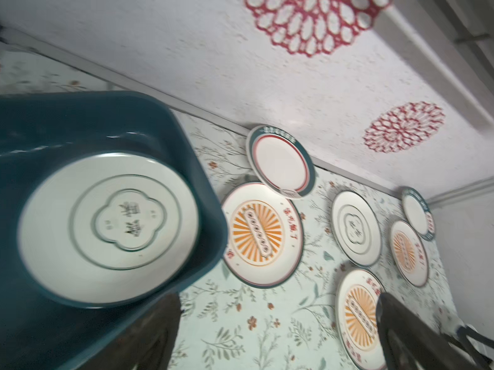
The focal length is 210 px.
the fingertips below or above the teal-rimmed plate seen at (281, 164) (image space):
below
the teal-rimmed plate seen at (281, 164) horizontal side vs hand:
right
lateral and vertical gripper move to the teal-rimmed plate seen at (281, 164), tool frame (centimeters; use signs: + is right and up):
[1.4, -8.4]
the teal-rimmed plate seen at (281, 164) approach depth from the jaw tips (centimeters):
37.9
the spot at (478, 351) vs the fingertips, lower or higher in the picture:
lower
